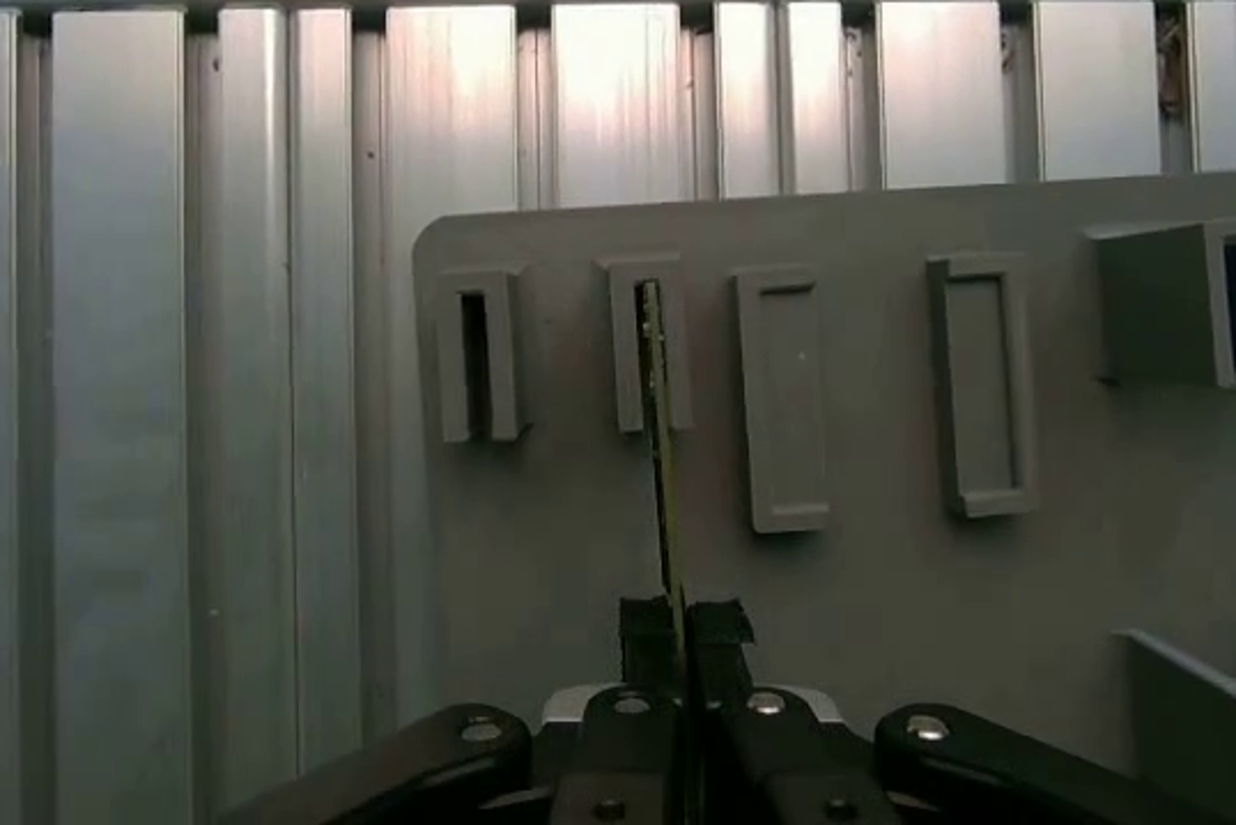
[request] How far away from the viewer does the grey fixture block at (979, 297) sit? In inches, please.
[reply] I'd estimate 8.1 inches.
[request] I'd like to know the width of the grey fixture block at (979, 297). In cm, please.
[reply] My estimate is 2.1 centimetres.
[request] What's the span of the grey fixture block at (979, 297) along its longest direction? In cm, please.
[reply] Around 5.8 centimetres long.
